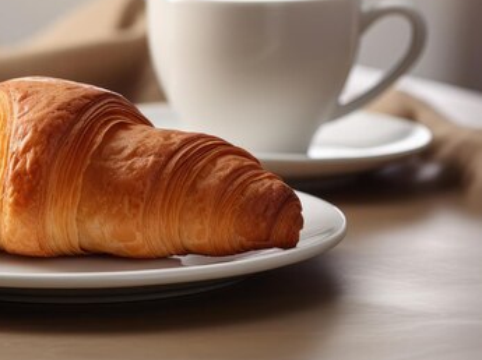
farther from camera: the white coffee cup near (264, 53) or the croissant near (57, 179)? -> The white coffee cup, by depth.
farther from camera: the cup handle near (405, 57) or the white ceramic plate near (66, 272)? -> The cup handle, by depth.
